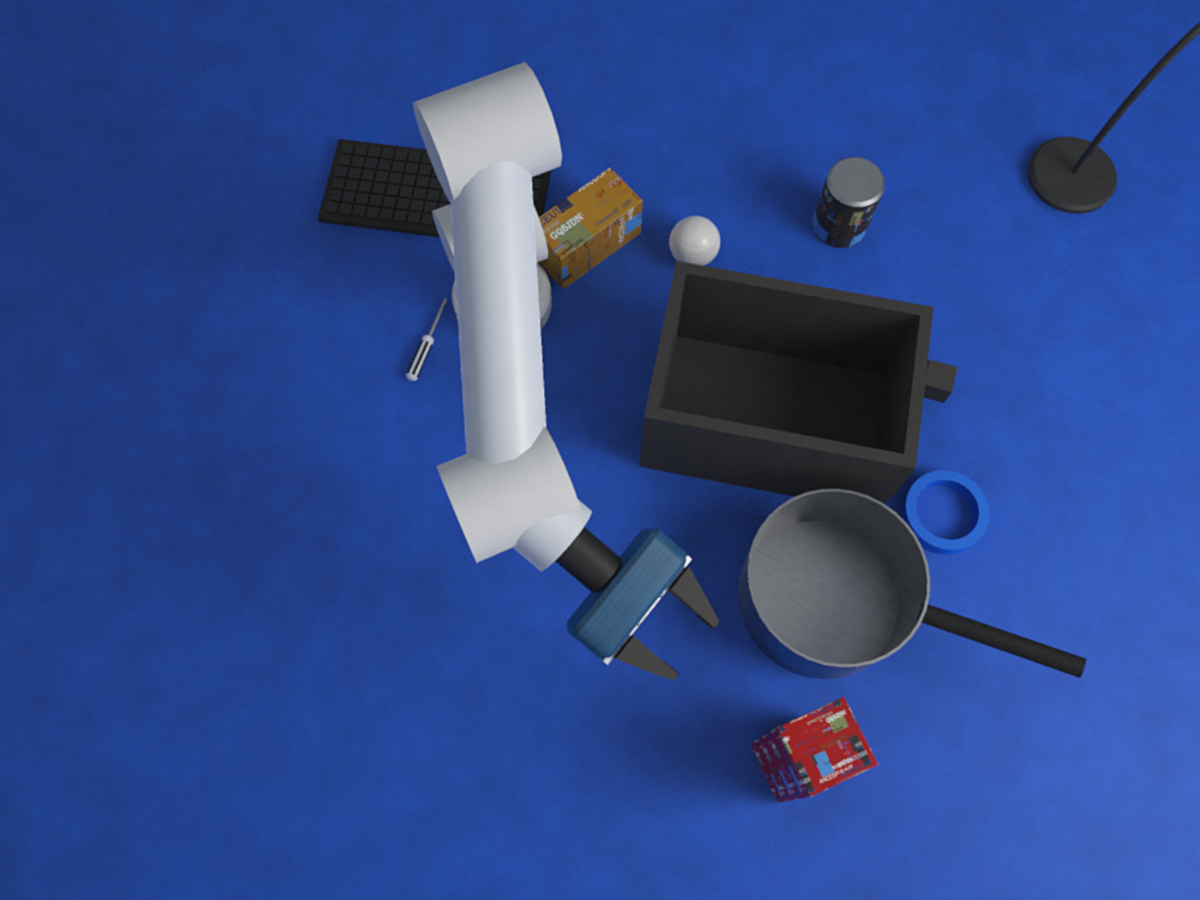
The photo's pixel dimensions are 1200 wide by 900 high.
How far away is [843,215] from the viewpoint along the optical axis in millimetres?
1367

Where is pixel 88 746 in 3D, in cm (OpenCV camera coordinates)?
(-58.7, 34.1, 122.6)

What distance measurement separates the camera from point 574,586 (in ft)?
4.226

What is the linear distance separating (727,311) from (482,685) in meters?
0.536

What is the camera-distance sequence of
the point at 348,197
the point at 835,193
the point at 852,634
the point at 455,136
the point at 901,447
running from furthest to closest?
the point at 348,197, the point at 835,193, the point at 852,634, the point at 901,447, the point at 455,136

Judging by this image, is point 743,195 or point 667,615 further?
point 743,195

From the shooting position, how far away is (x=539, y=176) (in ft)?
4.805

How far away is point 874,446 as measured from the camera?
134.5 cm

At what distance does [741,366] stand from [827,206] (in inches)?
9.19

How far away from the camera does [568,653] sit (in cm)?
126.1

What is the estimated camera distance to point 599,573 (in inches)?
39.06

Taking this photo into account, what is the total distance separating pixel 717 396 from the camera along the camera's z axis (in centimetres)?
136.8

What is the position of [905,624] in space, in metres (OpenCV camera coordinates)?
(0.347, 0.198, 1.214)

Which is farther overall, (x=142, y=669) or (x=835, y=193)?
(x=835, y=193)

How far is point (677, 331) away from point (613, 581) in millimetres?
489

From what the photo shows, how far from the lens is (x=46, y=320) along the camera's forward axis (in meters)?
1.411

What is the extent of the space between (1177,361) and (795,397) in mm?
502
